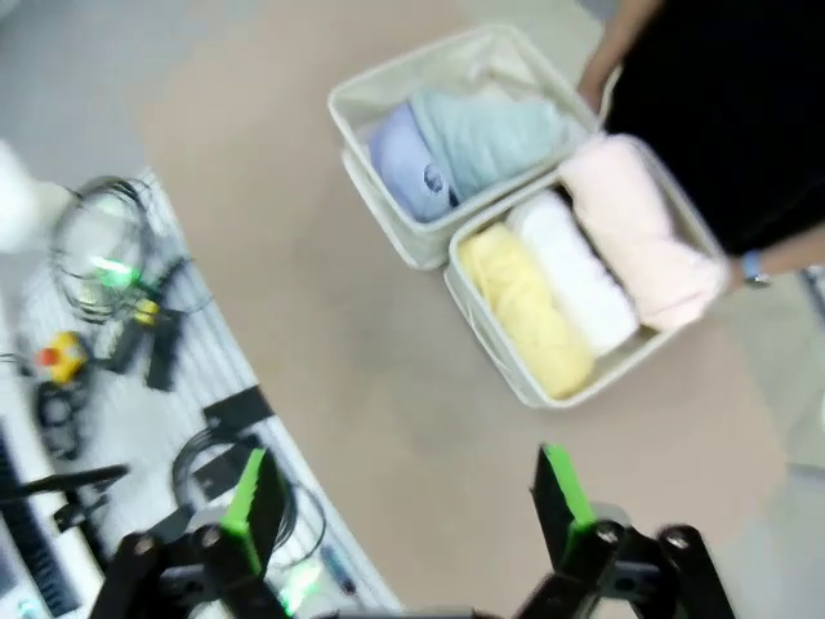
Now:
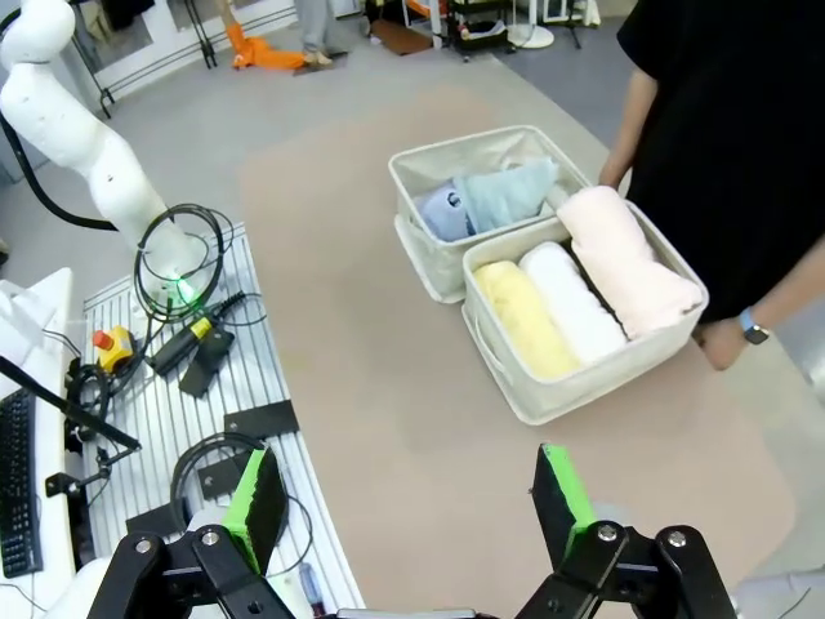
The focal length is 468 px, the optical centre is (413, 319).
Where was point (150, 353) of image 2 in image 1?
[102, 353]
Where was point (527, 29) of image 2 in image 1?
out of view
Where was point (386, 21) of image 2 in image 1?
out of view
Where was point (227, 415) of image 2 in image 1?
[205, 409]
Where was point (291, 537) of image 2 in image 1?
[305, 521]
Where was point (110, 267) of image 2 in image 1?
hidden
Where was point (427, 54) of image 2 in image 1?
out of view
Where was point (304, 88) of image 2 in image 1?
out of view
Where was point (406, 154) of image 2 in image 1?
[348, 85]
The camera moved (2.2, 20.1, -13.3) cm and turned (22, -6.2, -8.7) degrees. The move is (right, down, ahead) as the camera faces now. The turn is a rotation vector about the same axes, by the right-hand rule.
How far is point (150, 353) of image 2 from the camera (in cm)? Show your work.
Match in image 1: (102, 353)
Lens distortion: too large to triangulate
Depth ≈ 91.3 cm
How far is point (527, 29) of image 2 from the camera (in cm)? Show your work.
Match in image 1: out of view, so can't triangulate
Depth ≈ 277.7 cm
